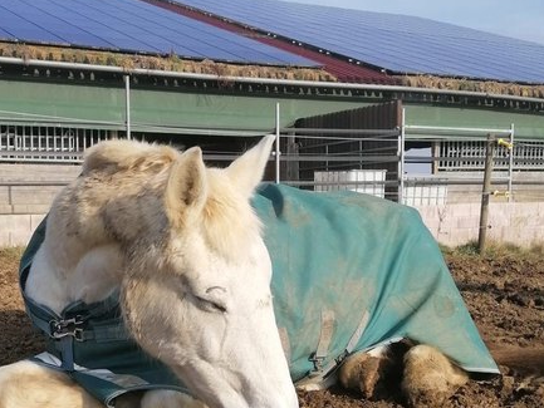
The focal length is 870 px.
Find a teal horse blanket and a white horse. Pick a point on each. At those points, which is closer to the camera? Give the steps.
Teal horse blanket: pixel (314, 298), depth ≈ 220.3 cm
White horse: pixel (182, 299), depth ≈ 188.5 cm
Depths: 188.5 < 220.3
Closer to the camera: white horse
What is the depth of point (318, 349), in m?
2.199
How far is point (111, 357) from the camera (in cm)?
212.4
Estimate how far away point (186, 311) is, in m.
1.883
